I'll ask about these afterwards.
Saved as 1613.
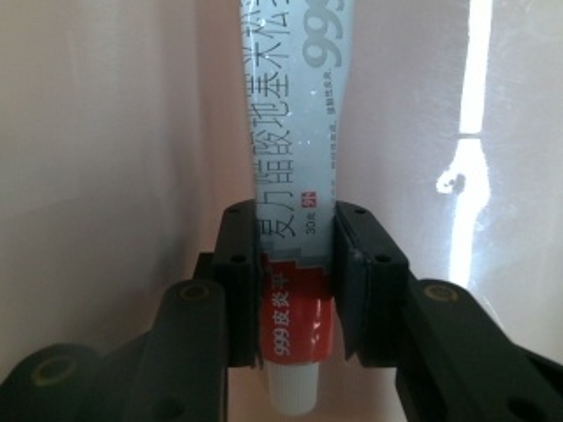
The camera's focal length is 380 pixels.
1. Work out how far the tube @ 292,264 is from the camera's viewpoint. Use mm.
97 mm.
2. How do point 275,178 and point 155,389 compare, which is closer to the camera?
Point 155,389.
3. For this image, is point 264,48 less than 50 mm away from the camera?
No.
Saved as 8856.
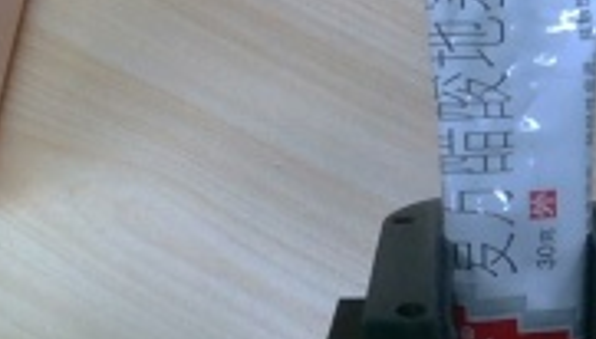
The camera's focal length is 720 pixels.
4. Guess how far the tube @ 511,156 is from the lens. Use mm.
87 mm.
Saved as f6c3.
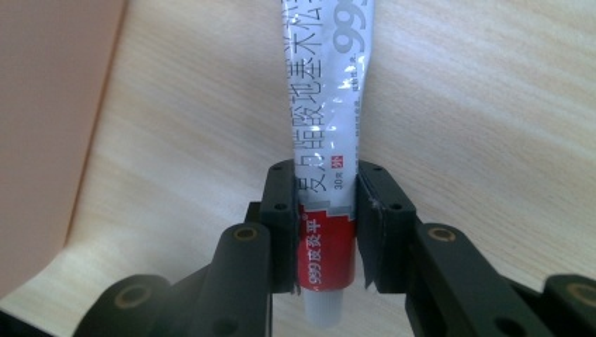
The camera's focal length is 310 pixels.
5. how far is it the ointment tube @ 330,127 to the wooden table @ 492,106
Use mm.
63 mm.
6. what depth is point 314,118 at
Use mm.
86 mm.
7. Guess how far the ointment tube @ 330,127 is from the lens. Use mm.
87 mm.
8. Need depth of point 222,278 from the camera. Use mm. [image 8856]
198 mm.
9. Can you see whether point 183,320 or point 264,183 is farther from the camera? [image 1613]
Point 264,183.
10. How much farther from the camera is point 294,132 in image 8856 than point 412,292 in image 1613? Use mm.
108 mm.
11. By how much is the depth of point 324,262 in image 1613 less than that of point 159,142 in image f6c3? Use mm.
28 mm.
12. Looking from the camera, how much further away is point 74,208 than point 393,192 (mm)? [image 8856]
33 mm.
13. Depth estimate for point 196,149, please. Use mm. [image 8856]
193 mm.
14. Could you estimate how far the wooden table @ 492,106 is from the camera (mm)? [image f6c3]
106 mm.
